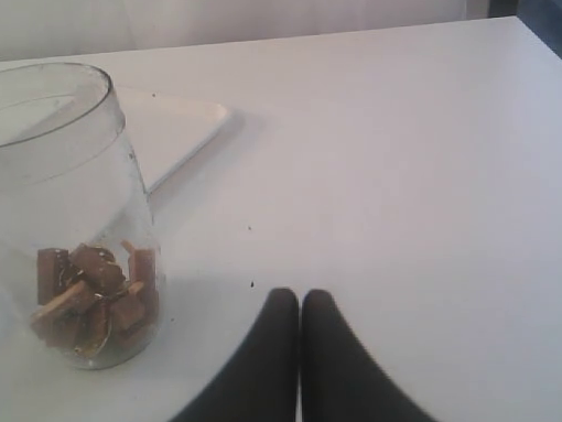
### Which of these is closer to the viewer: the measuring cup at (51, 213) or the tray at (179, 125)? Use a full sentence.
Between the measuring cup at (51, 213) and the tray at (179, 125), the one more in the foreground is the measuring cup.

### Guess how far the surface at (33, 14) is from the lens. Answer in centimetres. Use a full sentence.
The range from the camera to the surface at (33, 14) is 70.5 centimetres.

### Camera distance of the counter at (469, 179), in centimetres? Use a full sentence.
The camera sees the counter at (469, 179) at a depth of 41.6 centimetres.

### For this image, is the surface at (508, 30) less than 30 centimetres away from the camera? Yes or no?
no

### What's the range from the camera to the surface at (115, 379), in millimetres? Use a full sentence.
The surface at (115, 379) has a depth from the camera of 302 millimetres.

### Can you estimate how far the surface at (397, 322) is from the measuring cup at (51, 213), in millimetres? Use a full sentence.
From the measuring cup at (51, 213) to the surface at (397, 322) it is 193 millimetres.

